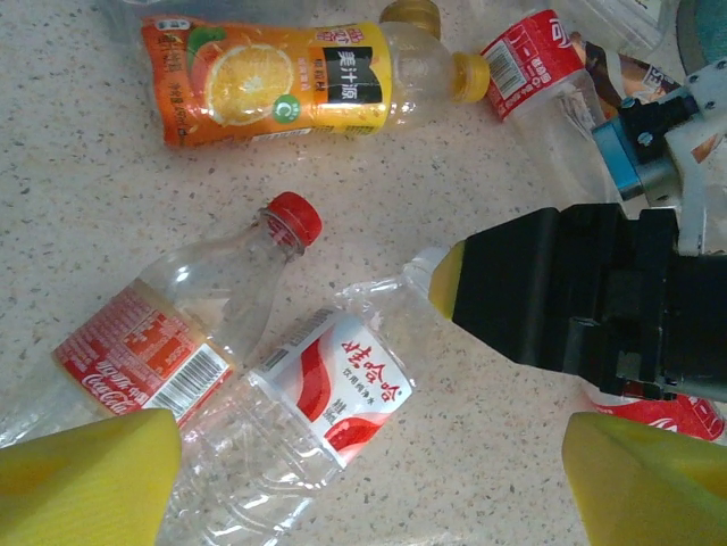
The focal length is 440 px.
Which side of the image centre has room free of the red-capped cola bottle at <181, 330>, right or left? Return JSON.
Answer:
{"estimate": "right"}
Would lifting the red-capped cola bottle at <181, 330> straight up in the picture leave it on the right side of the image? Return JSON.
Answer:
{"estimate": "no"}
